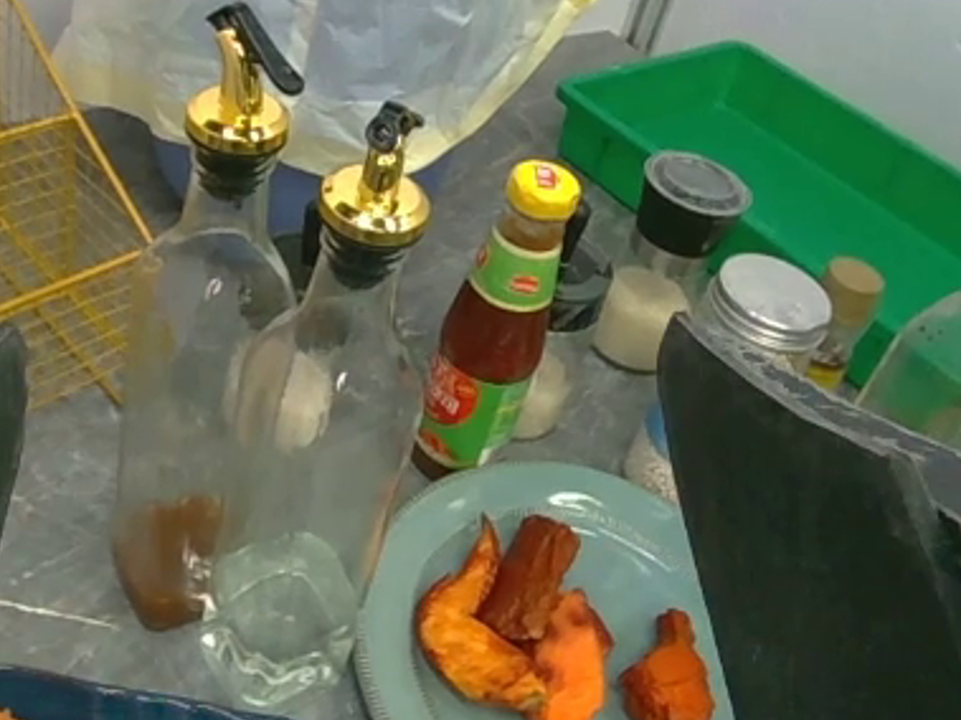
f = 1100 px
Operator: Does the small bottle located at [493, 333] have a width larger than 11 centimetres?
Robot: no
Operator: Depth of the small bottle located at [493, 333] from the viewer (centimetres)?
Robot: I'd say 53.3 centimetres.
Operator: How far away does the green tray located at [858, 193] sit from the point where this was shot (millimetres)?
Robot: The depth is 922 millimetres.
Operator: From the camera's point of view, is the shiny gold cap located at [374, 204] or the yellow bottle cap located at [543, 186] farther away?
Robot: The yellow bottle cap.
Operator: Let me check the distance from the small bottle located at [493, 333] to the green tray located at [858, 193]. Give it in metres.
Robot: I get 0.534 metres.
